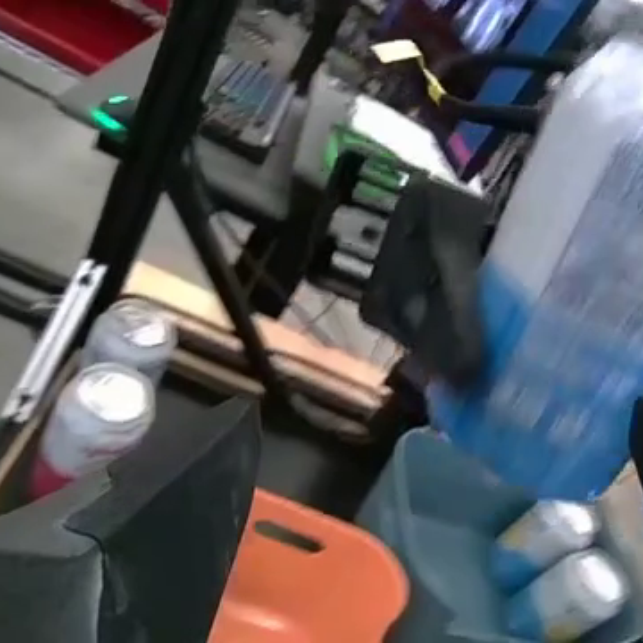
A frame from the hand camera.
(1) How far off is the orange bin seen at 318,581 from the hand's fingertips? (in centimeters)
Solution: 39.6
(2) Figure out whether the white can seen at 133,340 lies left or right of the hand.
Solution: left
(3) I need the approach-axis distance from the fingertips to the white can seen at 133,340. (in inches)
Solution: 13.1
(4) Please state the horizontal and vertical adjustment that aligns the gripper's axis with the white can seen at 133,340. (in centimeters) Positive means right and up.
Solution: -21.2, -11.9
